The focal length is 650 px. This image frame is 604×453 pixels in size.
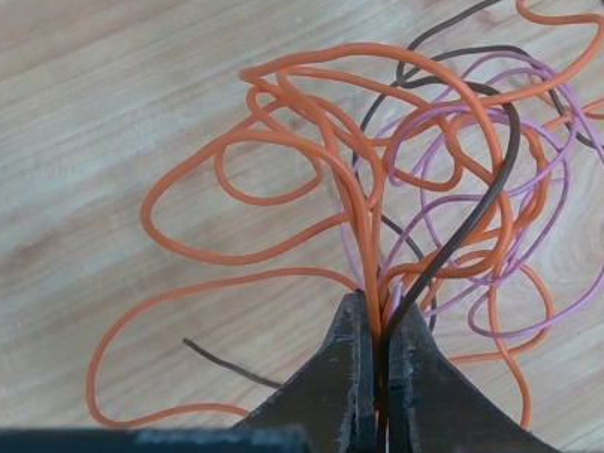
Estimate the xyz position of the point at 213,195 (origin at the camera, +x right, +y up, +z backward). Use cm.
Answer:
(-2.8, 1.0, -21.6)

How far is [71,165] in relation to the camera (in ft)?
0.692

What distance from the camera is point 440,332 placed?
230 millimetres

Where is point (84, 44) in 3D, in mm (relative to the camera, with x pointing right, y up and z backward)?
(-65, 56, -208)

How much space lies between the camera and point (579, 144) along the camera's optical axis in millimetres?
229

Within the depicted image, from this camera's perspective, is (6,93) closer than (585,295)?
Yes

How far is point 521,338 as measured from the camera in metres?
0.234

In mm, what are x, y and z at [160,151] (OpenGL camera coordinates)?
(-44, 24, -213)

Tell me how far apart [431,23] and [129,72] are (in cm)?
10.0

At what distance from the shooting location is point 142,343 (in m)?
0.219

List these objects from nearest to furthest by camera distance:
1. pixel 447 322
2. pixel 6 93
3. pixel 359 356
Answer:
pixel 359 356, pixel 6 93, pixel 447 322

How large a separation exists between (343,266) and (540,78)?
0.098 meters

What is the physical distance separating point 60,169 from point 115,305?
46mm

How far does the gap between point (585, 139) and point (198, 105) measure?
138 mm

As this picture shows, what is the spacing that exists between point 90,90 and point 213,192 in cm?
4.8

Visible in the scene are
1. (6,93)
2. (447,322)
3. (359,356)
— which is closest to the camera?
(359,356)

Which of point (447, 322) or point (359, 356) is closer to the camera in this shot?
point (359, 356)

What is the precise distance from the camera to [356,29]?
0.708 feet

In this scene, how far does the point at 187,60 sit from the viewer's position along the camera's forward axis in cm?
21.1

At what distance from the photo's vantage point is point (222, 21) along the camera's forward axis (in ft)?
0.693

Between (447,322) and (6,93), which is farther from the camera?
(447,322)

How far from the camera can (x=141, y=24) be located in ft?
0.685

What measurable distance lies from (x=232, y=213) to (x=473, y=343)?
9.9 cm
